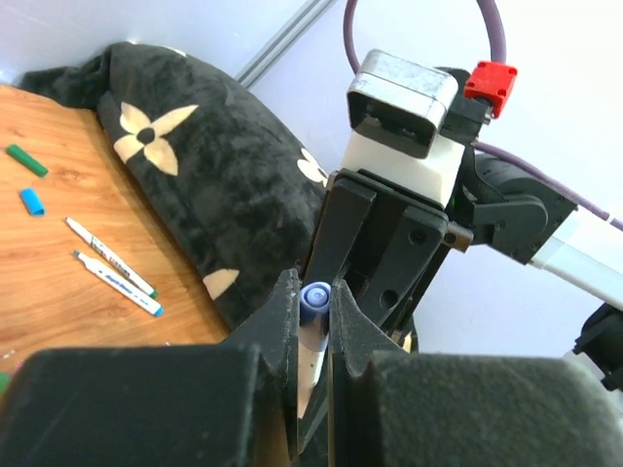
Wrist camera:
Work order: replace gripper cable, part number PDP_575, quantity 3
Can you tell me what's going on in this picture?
A gripper with dark fingers is reaching in from the bottom edge over a wooden surface scattered with markers and small coloured pieces. A dark fabric with a pale flower pattern lies behind it, and another robotic mechanism with a red connector and a purple cable stands on the right.

Camera distance of the spot at [444, 183]?
Approximately 18.7 cm

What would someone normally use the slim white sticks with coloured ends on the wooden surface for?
Drawing or writing

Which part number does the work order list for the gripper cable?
The work order lists part number PDP_575.

Please estimate how far the blue cap at [32, 201] lies from the spot at [403, 226].
Approximately 40.0 cm

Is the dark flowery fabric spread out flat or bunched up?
It is bunched up into a thick, rumpled heap.

For the spot at [525, 306] and the green cap at [26, 161], how much farther from the camera is the first?
Approximately 28.6 cm

Say how far the spot at [458, 388] is from the green cap at [26, 161].
Approximately 52.5 cm

